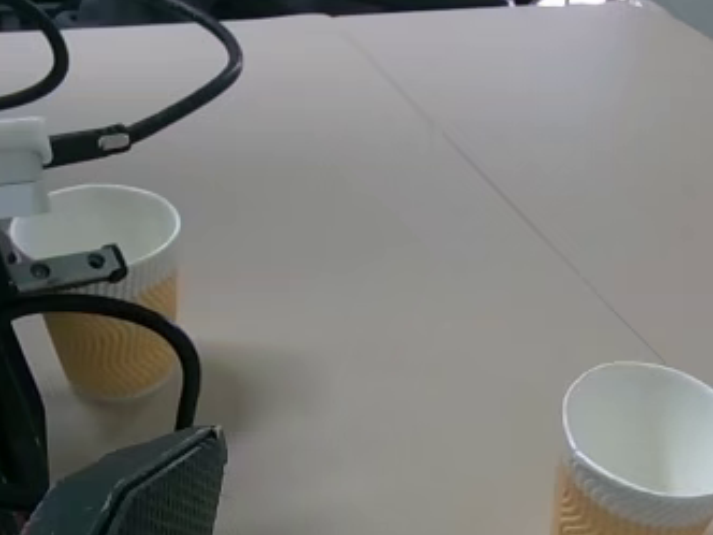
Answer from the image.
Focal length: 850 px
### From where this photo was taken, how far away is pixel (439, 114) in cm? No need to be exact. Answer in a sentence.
It's about 73 centimetres away.

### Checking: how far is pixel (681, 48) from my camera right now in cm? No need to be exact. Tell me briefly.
92 centimetres from the camera.

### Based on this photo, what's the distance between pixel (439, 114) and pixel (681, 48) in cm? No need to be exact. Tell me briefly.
Approximately 36 centimetres.

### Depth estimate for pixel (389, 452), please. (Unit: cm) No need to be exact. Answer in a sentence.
It's roughly 40 centimetres from the lens.

